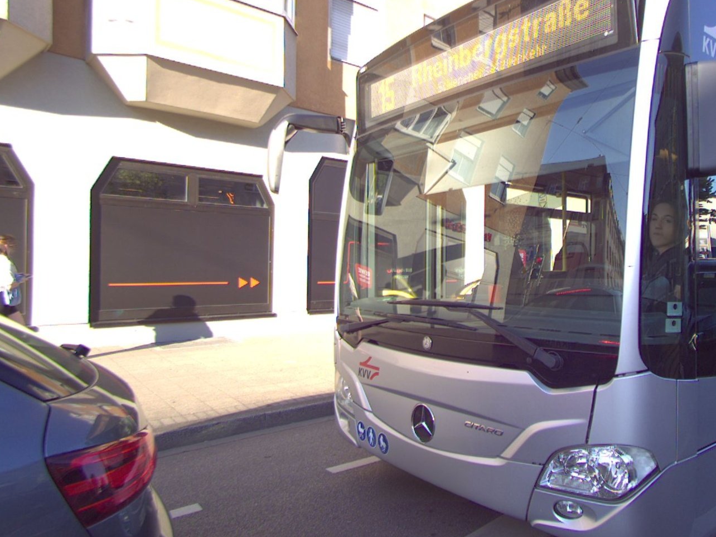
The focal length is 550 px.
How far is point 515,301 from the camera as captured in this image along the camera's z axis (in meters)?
2.99

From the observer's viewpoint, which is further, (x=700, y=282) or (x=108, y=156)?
(x=108, y=156)

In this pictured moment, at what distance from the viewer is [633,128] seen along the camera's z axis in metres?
2.21

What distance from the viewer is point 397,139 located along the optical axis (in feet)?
12.2

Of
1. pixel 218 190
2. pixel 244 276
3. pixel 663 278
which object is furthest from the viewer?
pixel 218 190

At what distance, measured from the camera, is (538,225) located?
3615 millimetres

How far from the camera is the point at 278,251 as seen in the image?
986cm

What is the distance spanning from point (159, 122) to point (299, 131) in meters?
5.88

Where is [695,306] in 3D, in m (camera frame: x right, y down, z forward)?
(1.83, 0.20, 2.84)

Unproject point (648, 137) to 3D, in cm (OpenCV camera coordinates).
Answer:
(119, -52, 214)

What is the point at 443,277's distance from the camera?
4.70 m

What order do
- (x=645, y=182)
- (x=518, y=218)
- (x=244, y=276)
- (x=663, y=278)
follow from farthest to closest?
(x=244, y=276)
(x=518, y=218)
(x=663, y=278)
(x=645, y=182)

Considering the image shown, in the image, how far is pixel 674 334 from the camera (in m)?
4.60

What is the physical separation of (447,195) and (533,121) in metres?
1.82

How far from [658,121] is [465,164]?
3.54 ft

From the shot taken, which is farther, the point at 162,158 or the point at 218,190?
the point at 218,190

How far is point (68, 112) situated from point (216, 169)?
2.24m

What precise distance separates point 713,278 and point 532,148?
1.07 m

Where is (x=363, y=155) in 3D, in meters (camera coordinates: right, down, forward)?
(0.05, -0.80, 4.07)

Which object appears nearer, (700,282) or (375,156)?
(700,282)

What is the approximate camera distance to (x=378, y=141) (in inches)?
154

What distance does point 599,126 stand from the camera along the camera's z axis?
250 cm

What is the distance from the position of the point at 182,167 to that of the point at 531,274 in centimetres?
741
